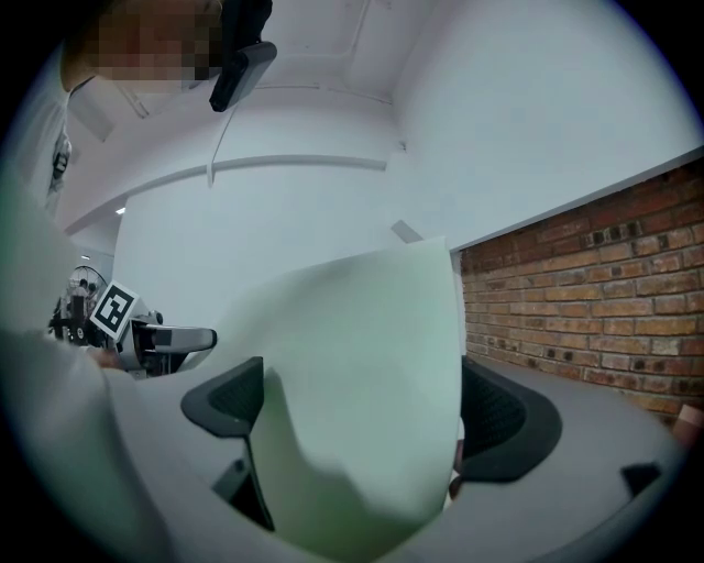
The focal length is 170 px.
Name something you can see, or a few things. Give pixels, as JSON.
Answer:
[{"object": "brick wall", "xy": [595, 285]}]

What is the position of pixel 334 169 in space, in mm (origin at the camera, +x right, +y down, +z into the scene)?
(-136, -778, 1044)

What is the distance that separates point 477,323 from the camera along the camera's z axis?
0.808 meters

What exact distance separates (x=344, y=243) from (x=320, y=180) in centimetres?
47.6

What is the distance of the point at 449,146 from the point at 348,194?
2.221ft

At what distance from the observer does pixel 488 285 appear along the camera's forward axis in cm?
74.2

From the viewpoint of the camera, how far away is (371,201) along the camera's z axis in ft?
3.508

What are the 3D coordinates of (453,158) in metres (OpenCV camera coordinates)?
(0.526, -0.645, 0.691)

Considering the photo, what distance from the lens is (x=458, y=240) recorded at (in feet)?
2.507

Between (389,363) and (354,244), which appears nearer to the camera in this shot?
(389,363)

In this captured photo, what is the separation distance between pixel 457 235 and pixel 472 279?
0.944ft

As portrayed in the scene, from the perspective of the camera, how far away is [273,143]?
0.913 metres

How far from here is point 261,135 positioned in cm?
90.0

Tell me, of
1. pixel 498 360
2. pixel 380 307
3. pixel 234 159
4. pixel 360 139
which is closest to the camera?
pixel 380 307

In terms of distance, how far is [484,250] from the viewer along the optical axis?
0.755m

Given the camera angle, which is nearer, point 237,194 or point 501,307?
point 501,307

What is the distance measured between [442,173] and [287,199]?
37.08 inches

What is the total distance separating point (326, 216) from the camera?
3.240ft
